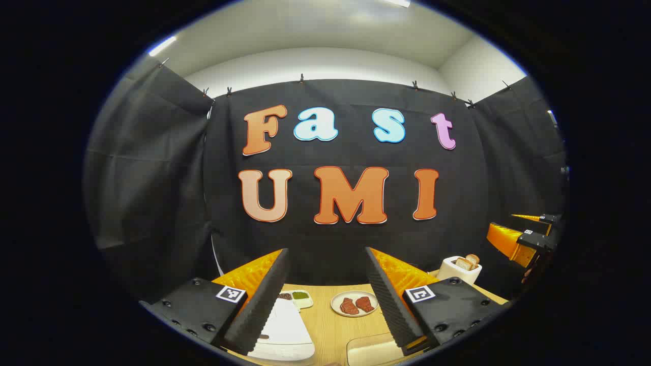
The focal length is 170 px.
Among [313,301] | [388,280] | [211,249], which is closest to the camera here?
[388,280]

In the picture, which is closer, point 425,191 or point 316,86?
point 425,191

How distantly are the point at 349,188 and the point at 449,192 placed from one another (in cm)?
53.3

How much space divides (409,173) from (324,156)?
0.43 meters

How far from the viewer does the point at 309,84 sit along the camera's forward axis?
84.3 centimetres

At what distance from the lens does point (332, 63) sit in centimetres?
90.6

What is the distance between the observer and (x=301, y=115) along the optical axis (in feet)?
2.75

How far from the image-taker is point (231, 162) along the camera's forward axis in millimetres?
887

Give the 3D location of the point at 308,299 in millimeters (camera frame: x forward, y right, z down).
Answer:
(542, -73, 580)

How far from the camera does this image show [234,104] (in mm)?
883

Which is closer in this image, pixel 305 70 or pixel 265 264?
pixel 265 264

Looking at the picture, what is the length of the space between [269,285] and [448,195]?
877 millimetres

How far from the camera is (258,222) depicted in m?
0.84

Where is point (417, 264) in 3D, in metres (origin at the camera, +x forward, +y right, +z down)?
(0.644, 0.473, 0.470)

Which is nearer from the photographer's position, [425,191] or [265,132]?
[425,191]

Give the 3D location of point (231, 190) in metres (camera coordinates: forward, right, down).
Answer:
(0.884, -0.579, 0.050)

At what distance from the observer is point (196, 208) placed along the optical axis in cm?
76.4

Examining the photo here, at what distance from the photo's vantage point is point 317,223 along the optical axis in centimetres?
77.8

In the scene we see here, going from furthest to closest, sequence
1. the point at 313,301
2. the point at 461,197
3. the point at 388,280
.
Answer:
the point at 461,197 → the point at 313,301 → the point at 388,280

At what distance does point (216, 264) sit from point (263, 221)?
0.61 metres

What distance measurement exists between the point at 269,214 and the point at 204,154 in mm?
672

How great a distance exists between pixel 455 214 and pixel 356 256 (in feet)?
1.91

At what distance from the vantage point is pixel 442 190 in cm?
66.7
